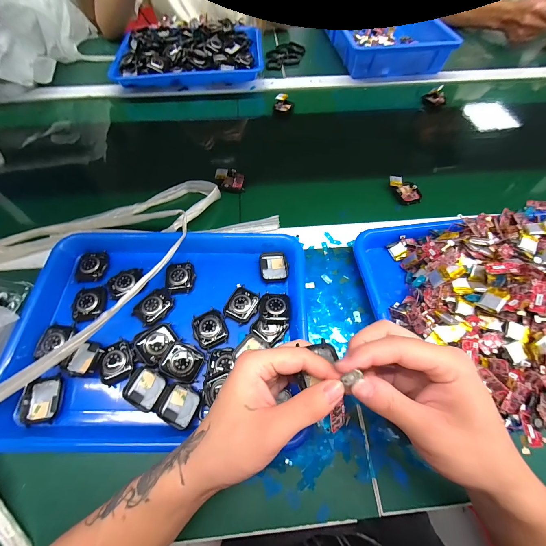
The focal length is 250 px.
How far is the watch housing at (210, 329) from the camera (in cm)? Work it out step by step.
Edges: (203, 313), (217, 345)
Real size ≈ 4.3 cm
Size in the image = √((217 − 203)² + (345 − 313)²) = 35 px
Depth = focal length × real size / size in the image = 250 × 4.3 / 35 = 30.7 cm
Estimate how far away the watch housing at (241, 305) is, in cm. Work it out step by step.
Edges: (250, 290), (234, 320)
Real size ≈ 4.3 cm
Size in the image = √((250 − 234)² + (320 − 290)²) = 34 px
Depth = focal length × real size / size in the image = 250 × 4.3 / 34 = 31.6 cm
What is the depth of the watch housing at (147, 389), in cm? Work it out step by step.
Edges: (154, 370), (133, 406)
Real size ≈ 4.5 cm
Size in the image = √((154 − 133)² + (406 − 370)²) = 42 px
Depth = focal length × real size / size in the image = 250 × 4.5 / 42 = 26.8 cm
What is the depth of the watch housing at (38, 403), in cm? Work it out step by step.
Edges: (40, 379), (40, 423)
Real size ≈ 4.8 cm
Size in the image = 423 − 379 = 44 px
Depth = focal length × real size / size in the image = 250 × 4.8 / 44 = 27.3 cm
